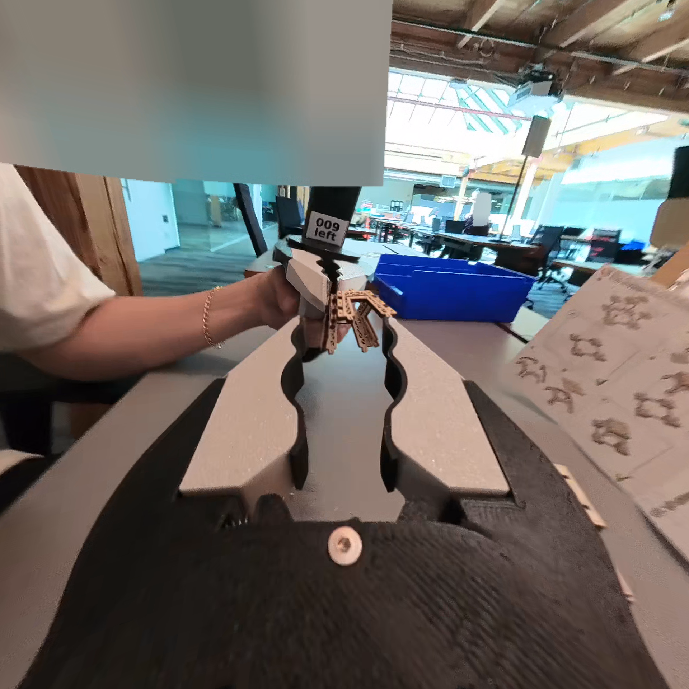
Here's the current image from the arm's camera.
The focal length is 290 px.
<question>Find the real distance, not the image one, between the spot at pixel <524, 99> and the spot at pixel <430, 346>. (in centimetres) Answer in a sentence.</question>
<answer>A straight line from the spot at pixel <524, 99> to the spot at pixel <430, 346> would be 557.5 centimetres long.</answer>
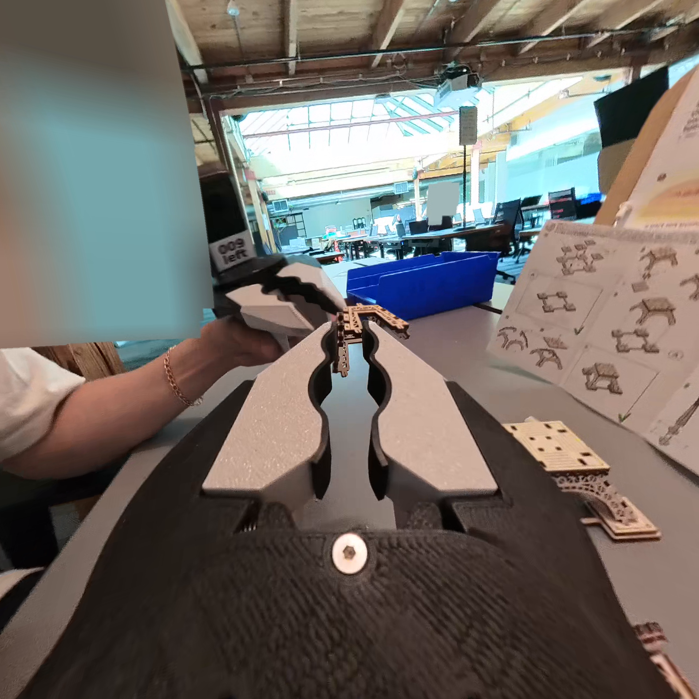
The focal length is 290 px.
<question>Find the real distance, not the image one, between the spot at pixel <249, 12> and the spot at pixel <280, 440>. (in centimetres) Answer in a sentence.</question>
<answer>A straight line from the spot at pixel <249, 12> to the spot at pixel <280, 440> would be 517.4 centimetres long.</answer>
